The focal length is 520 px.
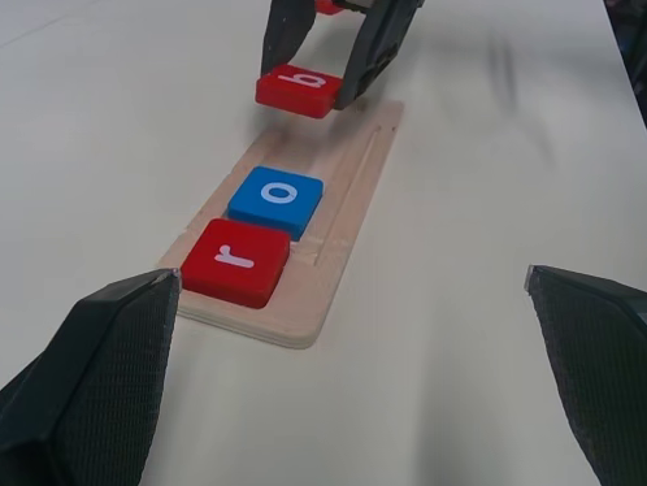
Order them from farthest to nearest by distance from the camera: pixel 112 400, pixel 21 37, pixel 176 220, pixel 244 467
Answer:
pixel 21 37, pixel 176 220, pixel 244 467, pixel 112 400

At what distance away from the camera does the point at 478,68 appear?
33.7 centimetres

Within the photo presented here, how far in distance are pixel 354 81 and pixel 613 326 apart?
169 mm

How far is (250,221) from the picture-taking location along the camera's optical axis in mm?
194

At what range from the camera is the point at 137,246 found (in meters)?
0.190

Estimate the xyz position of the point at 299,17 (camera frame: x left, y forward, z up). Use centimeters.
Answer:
(1.2, 25.7, 11.4)

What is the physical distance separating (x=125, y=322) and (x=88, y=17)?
0.348 m

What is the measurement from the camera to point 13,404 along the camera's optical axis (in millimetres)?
60

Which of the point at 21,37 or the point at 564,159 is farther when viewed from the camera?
the point at 21,37

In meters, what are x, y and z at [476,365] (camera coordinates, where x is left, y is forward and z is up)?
(-0.049, 0.165, -0.039)

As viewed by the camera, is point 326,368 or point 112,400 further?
point 326,368

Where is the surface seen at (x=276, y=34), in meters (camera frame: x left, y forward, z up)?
(0.022, 0.243, 0.100)

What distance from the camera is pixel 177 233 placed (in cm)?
19.8

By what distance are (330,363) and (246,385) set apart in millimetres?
27

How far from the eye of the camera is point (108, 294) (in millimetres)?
81

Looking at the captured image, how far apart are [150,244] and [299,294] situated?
0.062 meters

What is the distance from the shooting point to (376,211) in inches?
8.58

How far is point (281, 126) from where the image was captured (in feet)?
0.847

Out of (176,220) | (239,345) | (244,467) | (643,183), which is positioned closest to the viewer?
(244,467)

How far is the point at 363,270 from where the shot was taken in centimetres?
19.2

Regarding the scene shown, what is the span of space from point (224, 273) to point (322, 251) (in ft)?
0.130

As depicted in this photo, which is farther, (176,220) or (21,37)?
(21,37)

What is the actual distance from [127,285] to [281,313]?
0.273 ft
